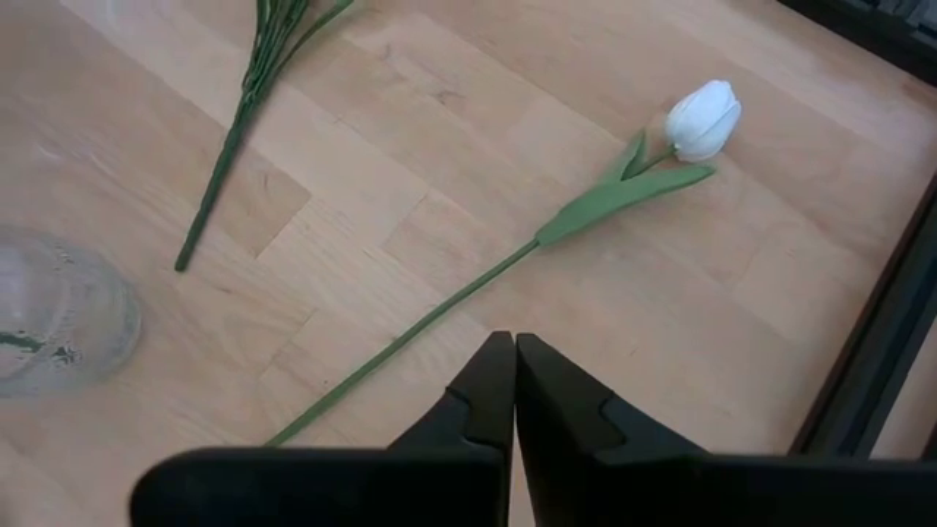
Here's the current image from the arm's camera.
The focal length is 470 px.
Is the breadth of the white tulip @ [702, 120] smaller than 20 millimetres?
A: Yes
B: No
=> B
